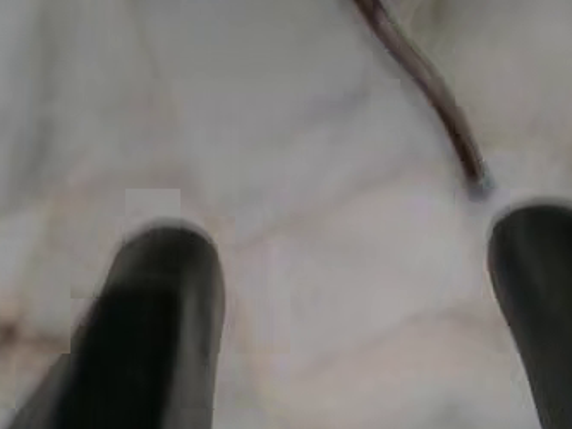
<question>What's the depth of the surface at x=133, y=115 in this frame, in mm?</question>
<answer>782 mm</answer>
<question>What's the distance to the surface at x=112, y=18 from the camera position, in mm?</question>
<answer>833 mm</answer>
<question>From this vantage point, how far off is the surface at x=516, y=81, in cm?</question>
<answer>82.1 cm</answer>
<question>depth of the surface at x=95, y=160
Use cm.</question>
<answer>75.5 cm</answer>
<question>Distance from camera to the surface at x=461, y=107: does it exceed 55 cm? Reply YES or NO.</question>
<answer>YES</answer>
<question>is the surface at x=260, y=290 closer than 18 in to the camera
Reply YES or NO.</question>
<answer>NO</answer>
